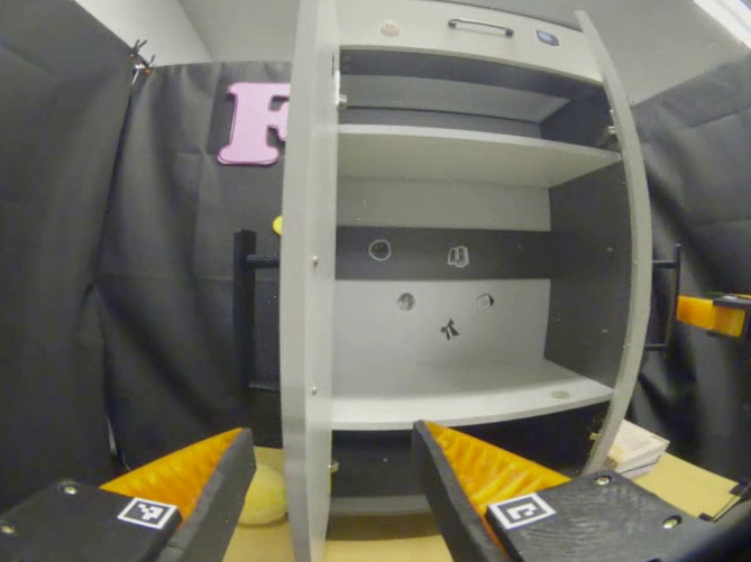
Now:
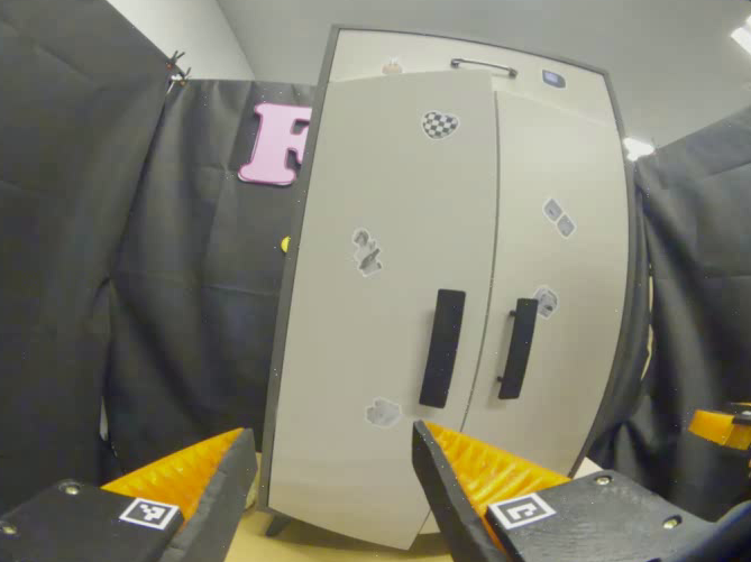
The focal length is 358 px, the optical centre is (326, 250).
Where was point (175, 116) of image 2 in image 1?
[144, 104]
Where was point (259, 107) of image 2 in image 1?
[233, 87]
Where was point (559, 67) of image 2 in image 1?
[550, 27]
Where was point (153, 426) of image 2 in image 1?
[159, 433]
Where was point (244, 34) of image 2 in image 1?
[202, 22]
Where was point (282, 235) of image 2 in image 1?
[273, 216]
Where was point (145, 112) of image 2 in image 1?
[112, 104]
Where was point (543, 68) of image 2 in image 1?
[536, 28]
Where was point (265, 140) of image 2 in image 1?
[243, 120]
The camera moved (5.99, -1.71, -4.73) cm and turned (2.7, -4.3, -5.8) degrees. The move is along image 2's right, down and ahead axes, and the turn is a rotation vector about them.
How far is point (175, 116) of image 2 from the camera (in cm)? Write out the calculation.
Match in image 1: (144, 104)
Lens distortion: too large to triangulate
Depth by eye: about 109.4 cm
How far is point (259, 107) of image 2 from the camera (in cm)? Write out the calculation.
Match in image 1: (233, 87)
Lens distortion: too large to triangulate
Depth by eye: about 112.1 cm
